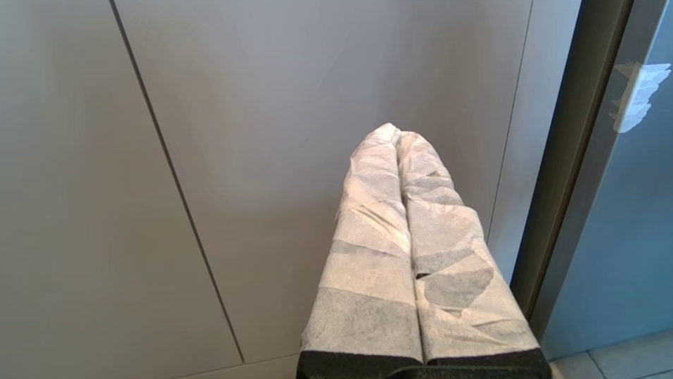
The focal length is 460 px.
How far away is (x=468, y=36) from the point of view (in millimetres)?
539

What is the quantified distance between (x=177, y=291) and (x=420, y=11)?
544 mm

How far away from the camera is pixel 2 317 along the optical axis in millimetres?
677

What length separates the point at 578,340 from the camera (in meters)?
0.941

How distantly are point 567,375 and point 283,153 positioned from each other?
820mm

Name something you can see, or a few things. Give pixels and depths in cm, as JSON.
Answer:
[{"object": "pale cabinet door", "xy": [257, 87], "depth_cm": 52.2}]

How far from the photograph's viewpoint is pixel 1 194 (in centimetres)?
54.4

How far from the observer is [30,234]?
591mm

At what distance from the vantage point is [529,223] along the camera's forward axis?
0.831 metres

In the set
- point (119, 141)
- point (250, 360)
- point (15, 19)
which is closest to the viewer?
point (15, 19)

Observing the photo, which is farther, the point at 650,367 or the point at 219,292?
the point at 650,367

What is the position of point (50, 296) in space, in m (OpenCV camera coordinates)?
(-0.409, 0.153, 0.674)

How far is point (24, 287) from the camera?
65.0 centimetres

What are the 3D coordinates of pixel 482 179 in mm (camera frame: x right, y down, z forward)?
(231, -17, 708)

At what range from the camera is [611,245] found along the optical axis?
737 mm

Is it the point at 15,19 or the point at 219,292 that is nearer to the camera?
the point at 15,19

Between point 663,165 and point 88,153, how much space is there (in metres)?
0.765

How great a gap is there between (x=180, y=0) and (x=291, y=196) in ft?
0.963
